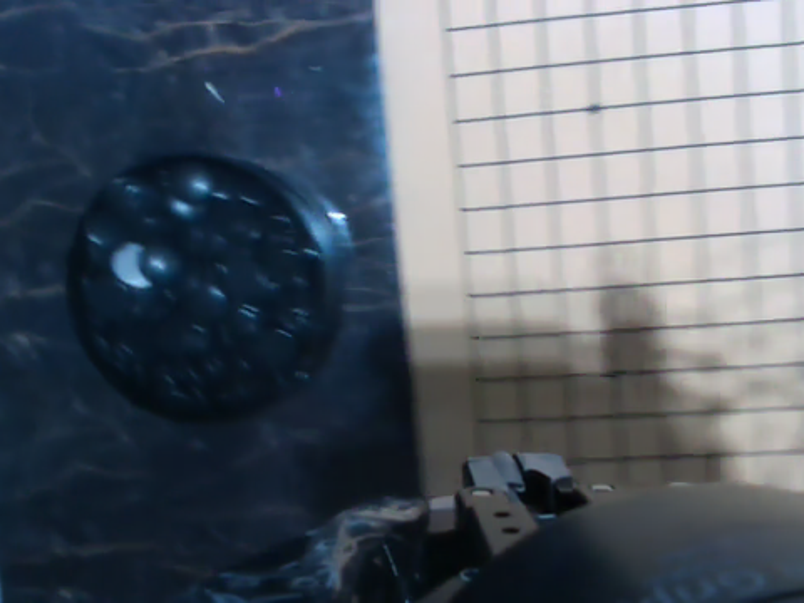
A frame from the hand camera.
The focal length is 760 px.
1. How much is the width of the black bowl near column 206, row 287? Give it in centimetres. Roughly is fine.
13 cm
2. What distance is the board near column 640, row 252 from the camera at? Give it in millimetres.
390 mm
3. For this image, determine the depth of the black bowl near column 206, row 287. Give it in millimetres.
371 mm
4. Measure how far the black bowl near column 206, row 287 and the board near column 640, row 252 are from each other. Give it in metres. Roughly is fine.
0.22 m
